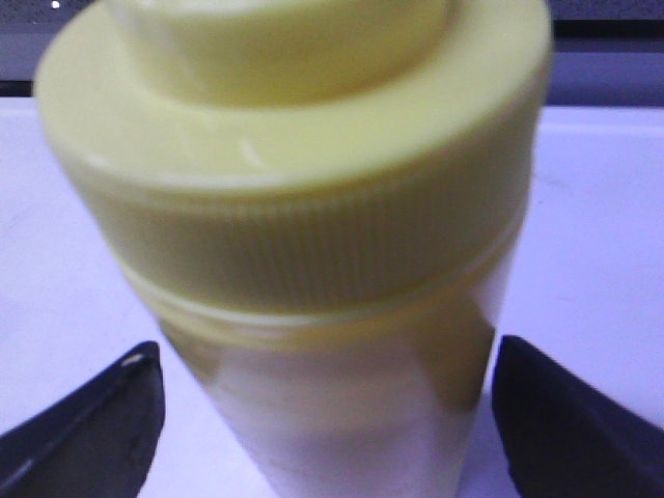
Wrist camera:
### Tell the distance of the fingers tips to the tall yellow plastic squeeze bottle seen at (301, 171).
60 millimeters

